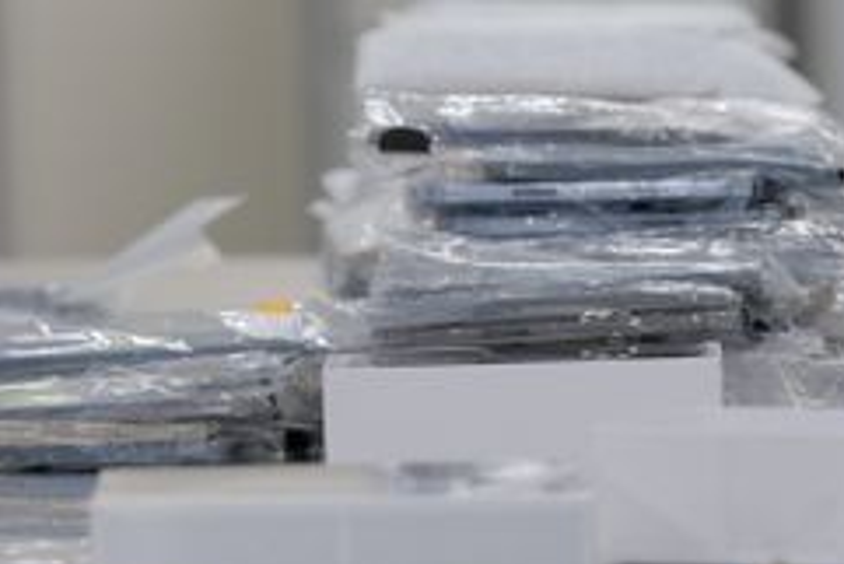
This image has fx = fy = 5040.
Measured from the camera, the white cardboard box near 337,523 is 1.62 meters away.
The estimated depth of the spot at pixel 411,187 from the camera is 2.00 meters.
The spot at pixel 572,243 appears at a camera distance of 1.95 meters.
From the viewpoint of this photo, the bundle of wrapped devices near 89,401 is 1.93 meters away.
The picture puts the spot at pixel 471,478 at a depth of 1.67 meters.
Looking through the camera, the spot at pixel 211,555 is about 1.64 meters away.
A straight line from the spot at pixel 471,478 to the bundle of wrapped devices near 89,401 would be 0.30 meters long.
